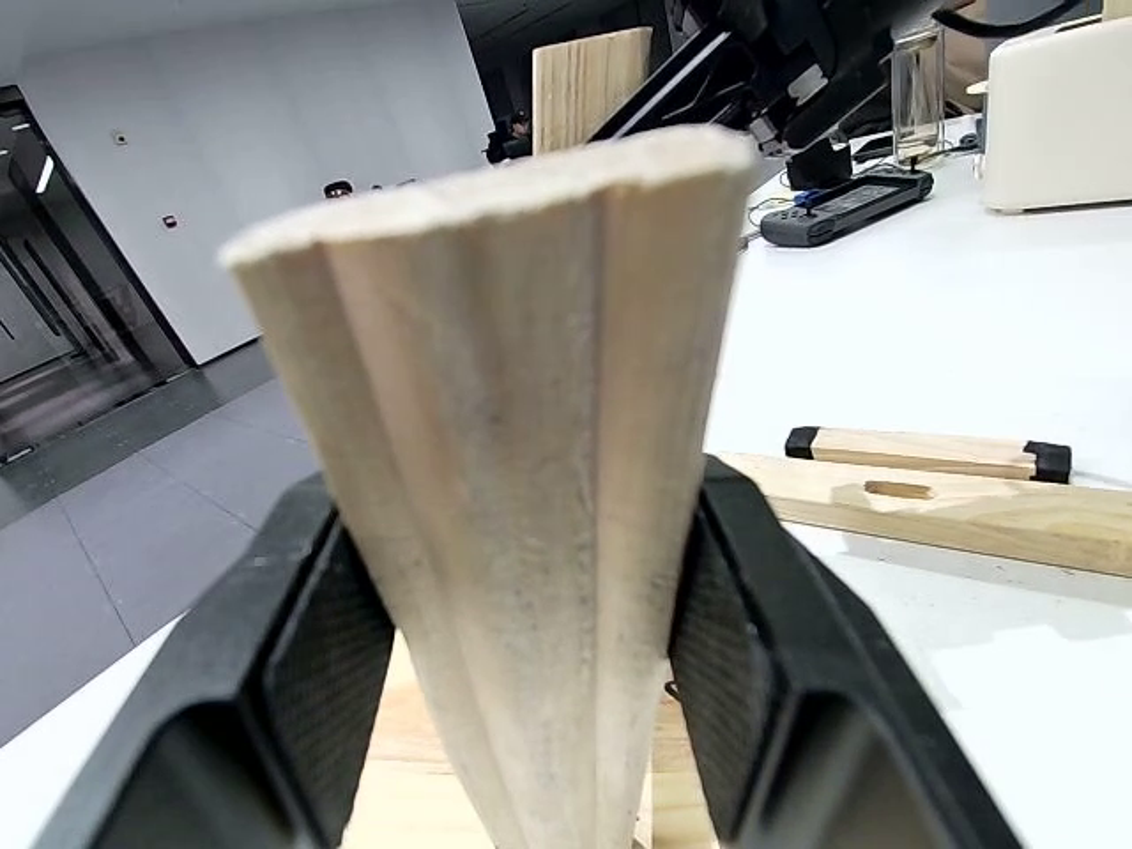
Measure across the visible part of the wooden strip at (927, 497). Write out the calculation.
True size: about 3.5 cm
Opposite edges: (922, 542), (931, 473)
Size in the image = sqrt((931 - 922)^2 + (542 - 473)^2) = 70 px
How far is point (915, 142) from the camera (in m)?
0.79
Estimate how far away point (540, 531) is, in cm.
6.1
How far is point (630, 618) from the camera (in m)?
0.07
